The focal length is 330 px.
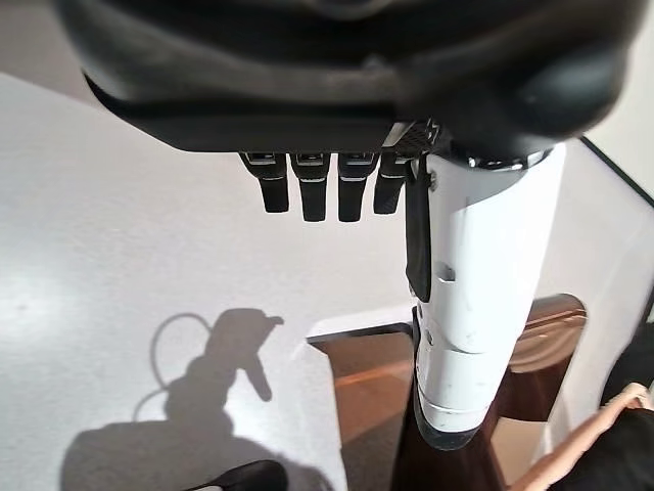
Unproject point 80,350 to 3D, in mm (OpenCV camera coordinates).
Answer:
(-392, 168, 511)

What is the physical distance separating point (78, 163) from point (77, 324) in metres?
0.324

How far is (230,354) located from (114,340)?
7.08 inches

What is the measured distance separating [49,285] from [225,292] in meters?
0.272

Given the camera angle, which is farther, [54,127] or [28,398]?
[54,127]

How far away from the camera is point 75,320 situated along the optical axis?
0.526 m

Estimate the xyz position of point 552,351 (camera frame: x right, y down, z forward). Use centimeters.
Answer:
(34.6, 17.5, 52.8)

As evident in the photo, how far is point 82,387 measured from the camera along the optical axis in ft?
1.611

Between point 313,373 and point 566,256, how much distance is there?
2.921 feet

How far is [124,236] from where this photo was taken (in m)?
0.609

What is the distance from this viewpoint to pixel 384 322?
0.698m

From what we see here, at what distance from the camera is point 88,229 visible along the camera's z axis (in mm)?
596

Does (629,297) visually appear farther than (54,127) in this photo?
Yes

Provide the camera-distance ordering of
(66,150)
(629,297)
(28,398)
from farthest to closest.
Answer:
(629,297) > (66,150) > (28,398)

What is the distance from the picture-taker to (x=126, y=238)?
1.995 ft

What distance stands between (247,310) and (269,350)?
0.273ft

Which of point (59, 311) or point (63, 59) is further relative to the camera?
point (63, 59)

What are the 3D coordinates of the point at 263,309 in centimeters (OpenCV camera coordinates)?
(-13.7, 13.0, 63.0)

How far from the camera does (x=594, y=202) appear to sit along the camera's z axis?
1.225 meters

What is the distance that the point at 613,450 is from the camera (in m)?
0.274

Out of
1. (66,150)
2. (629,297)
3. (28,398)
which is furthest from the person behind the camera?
(629,297)

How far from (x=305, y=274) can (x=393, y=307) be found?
0.679ft

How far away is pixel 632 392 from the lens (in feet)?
1.052
